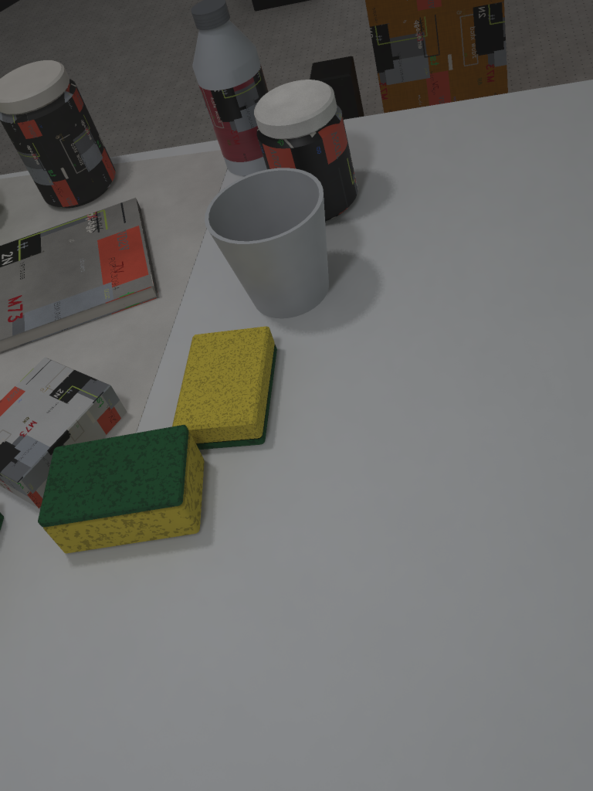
Find the real distance, not the image one, between the jar at (x=308, y=138) and the cup at (x=283, y=259). Answer in centimetres. Just the number.
12.2
From where this photo was taken, how far away is point (x=234, y=698) (centimetres)? Just the number.
42.2
How far is the cup at (x=283, y=259) from me, looking through this camera (centimetres)? Just the number.
55.5
Compute the norm of the vector from the sponge at (x=123, y=490) to point (x=125, y=46). Answer in centimetres. Just the number.
332.3
Compute the depth of the sponge at (x=123, y=490) in camera coordinates. Answer in centimetres. Just the number.
48.3
Along the viewing direction, how far away is the jar at (x=308, y=138) (centimetres)? Just the number.
61.7
